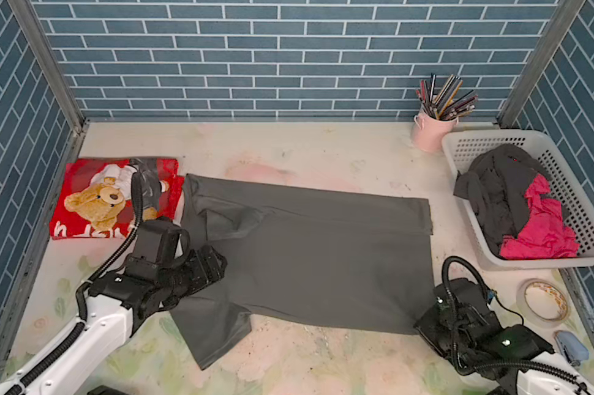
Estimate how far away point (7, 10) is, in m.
0.959
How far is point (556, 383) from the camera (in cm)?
54.7
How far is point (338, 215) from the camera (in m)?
1.036
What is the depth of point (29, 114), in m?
1.050
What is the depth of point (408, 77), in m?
1.167
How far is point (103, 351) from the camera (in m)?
0.544
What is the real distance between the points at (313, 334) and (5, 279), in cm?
65.2
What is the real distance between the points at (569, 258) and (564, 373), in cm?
43.2
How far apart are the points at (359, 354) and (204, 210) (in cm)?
44.2
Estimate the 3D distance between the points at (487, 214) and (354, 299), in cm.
32.6
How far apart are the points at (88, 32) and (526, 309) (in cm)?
112.0
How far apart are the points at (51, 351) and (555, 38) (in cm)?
116.5
